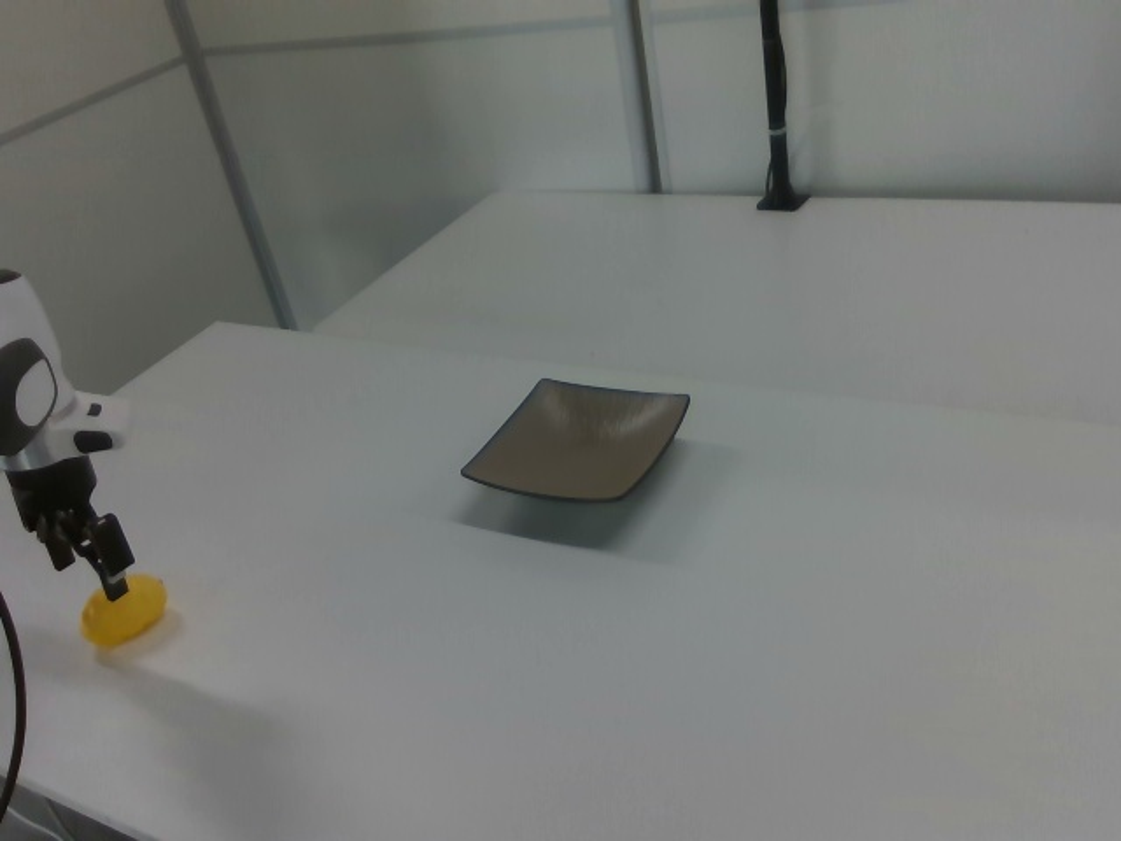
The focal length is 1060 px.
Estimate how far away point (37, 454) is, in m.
0.981
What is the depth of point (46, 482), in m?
1.003
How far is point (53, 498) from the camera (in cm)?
101.3
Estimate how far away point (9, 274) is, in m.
0.933
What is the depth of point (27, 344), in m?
0.919
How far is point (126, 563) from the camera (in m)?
1.054
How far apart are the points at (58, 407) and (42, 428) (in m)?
0.023
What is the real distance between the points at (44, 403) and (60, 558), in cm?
27.6
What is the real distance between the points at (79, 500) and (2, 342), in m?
0.198
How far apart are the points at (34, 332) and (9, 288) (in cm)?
4.4
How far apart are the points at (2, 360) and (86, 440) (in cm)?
13.5
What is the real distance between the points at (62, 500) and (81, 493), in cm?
1.9
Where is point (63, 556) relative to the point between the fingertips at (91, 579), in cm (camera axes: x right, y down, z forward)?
-3.7, -2.2, 1.6
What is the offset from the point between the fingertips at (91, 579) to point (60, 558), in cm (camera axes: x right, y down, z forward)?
-3.9, -2.0, 1.3
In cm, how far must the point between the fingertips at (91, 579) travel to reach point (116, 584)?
6.0
